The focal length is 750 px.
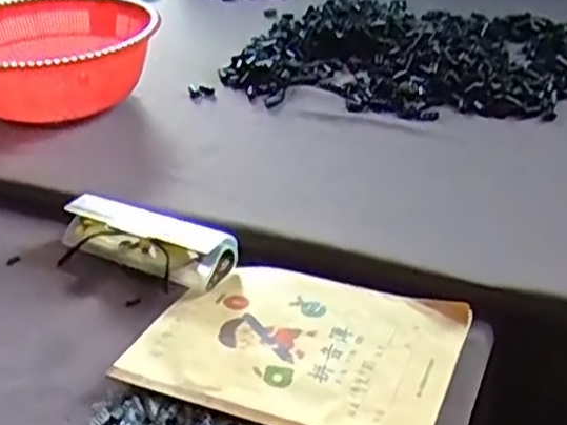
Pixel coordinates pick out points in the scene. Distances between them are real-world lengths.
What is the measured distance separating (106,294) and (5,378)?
0.100 meters

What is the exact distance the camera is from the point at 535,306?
1.748ft

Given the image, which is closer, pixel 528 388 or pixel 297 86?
pixel 528 388

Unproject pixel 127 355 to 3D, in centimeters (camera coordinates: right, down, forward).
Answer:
(-10.5, 9.7, 50.6)

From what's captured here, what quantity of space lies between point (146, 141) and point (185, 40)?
0.845 ft

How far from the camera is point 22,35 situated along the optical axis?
926mm

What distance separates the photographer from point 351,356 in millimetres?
500

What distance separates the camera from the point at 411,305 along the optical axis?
0.536m

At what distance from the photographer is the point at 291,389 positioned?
0.474m

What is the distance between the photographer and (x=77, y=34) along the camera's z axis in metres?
0.937

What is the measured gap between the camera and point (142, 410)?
18.54 inches

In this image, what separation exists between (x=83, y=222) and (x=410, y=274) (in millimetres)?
282

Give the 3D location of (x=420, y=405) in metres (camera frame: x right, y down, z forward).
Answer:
(0.084, 0.118, 0.456)

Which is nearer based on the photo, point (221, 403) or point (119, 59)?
point (221, 403)

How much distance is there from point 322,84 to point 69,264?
15.55 inches

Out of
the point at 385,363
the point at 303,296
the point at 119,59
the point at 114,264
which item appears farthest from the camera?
the point at 119,59

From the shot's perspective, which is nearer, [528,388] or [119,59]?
[528,388]

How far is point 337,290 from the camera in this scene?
0.552 meters

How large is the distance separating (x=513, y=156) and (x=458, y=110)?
7.6 cm

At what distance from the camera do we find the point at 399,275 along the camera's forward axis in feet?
1.875

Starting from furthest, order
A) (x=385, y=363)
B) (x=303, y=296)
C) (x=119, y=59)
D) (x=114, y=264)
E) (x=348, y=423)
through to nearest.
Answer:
(x=119, y=59) > (x=114, y=264) > (x=303, y=296) > (x=385, y=363) > (x=348, y=423)

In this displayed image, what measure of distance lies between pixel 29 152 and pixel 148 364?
1.251ft

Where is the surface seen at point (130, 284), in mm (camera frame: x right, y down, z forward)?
(-119, 57, 587)
